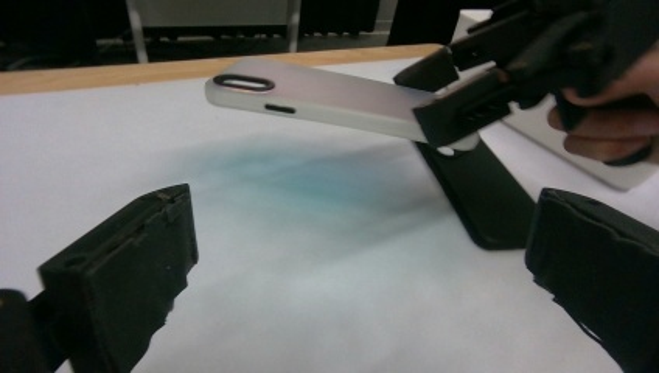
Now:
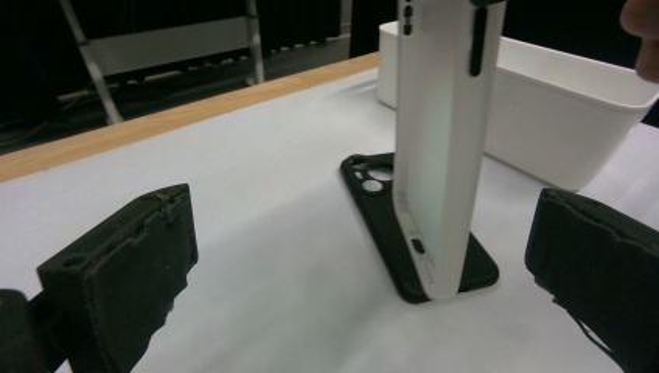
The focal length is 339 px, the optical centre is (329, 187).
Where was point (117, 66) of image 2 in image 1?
[157, 18]
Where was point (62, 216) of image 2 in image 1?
[159, 124]
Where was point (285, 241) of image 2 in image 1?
[366, 181]
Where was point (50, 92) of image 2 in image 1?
[90, 30]
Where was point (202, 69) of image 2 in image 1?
[234, 39]
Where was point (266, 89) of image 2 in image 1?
[330, 56]
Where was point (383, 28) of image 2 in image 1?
[465, 13]
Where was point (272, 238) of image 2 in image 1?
[355, 177]
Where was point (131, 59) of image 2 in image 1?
[171, 15]
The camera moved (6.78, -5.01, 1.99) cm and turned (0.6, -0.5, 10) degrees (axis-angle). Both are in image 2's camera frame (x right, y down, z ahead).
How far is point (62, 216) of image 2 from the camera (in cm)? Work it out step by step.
In image 1: (159, 124)
Lens distortion: small
Corrected for the turn = (159, 124) rotated by (-0.6, 0.5, -10) degrees = (155, 158)
Disparity in x = 155 - 62 = 93 px
Pixels from centre = 155 - 329 = -174 px
Depth = (focal length * move right - pixels from centre * move ahead) / disparity = (339 * 6.78 - (-174) * 1.99) / 93 = (2298.42 - (-346.26)) / 93 = 2644.68 / 93 = 28.4 cm
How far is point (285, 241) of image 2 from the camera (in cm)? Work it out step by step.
In image 1: (366, 181)
Lens distortion: small
Corrected for the turn = (366, 181) rotated by (-0.6, 0.5, -10) degrees = (368, 178)
Disparity in x = 368 - 285 = 83 px
Pixels from centre = 368 - 329 = 39 px
Depth = (focal length * move right - pixels from centre * move ahead) / disparity = (339 * 6.78 - 39 * 1.99) / 83 = (2298.42 - 77.61) / 83 = 2220.81 / 83 = 26.8 cm
